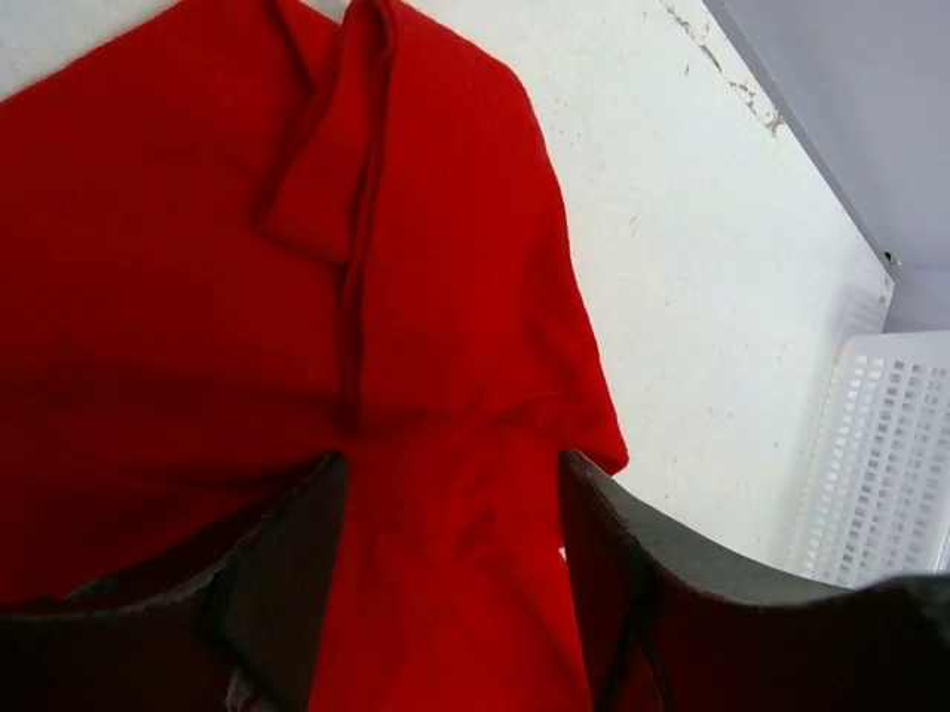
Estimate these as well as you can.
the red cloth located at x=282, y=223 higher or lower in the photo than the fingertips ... higher
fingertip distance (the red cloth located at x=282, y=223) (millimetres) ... 69
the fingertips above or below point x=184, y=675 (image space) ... above
